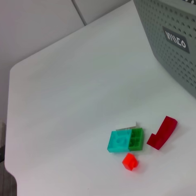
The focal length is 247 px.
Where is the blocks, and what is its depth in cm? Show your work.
Position in the image: (119, 141)
Opposite edges: (108, 141), (143, 138)
Span in the image = √((143 − 108)² + (141 − 138)²) = 35 px
Real span ≈ 5.0 cm
Distance from the camera = focal length × real span / span in the image = 247 × 5.0 / 35 = 35.3 cm
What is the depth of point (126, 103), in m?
0.409
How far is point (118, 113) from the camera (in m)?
0.401
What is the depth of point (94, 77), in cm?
50.1
